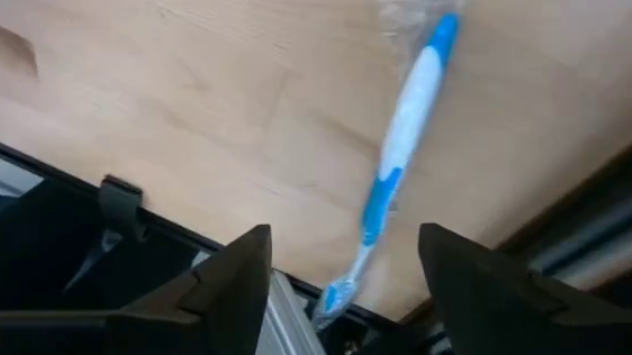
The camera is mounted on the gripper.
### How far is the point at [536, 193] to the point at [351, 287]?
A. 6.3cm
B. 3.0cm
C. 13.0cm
C.

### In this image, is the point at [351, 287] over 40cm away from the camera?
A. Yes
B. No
B.

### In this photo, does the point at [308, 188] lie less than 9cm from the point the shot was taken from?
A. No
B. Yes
A.

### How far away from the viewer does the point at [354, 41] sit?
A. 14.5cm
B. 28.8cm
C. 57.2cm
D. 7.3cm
A.

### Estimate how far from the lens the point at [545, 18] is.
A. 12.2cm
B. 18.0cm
A.

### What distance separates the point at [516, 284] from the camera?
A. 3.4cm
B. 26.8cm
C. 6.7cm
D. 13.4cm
C.

